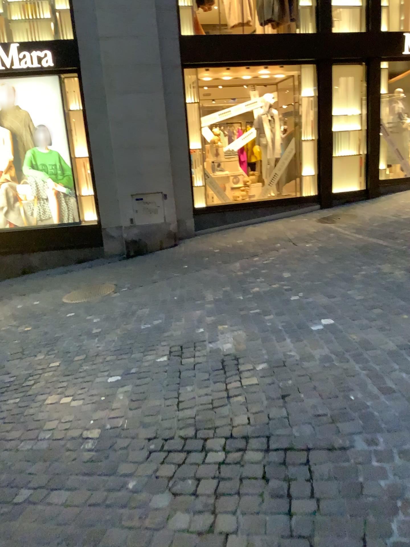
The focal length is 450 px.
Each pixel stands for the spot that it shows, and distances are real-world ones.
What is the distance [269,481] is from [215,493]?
0.23m

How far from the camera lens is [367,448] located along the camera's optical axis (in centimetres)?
204

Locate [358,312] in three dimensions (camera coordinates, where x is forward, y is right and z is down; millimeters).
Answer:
(3686, 1259, 362)

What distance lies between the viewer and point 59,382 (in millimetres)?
3350

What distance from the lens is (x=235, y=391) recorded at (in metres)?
2.77

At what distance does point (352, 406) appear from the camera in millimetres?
2393

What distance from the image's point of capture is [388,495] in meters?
1.75

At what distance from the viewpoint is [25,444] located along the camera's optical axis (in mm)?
2566

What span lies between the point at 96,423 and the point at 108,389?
439 mm

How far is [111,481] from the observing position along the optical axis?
2.11 meters

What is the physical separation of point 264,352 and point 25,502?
1.79 m

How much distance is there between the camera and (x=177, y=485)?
2012mm

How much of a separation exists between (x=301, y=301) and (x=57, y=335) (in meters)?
2.42

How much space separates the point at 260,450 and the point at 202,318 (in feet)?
7.03

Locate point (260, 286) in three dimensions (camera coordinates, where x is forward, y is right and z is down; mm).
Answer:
(4941, 616, 205)

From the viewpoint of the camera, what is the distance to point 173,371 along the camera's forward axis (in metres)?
3.19

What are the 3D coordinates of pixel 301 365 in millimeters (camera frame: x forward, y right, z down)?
(2959, 634, 639)

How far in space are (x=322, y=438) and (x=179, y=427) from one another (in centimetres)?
77
